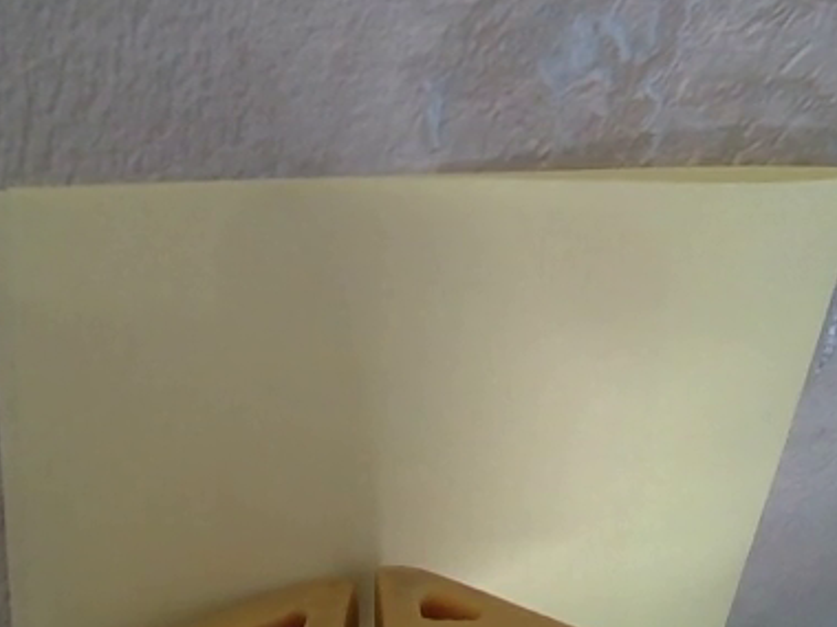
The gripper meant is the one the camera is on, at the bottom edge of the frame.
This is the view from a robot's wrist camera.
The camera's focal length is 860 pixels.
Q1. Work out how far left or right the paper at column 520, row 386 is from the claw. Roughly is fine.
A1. 2 centimeters to the right

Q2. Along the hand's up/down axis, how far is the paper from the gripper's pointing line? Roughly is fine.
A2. 2 centimeters up

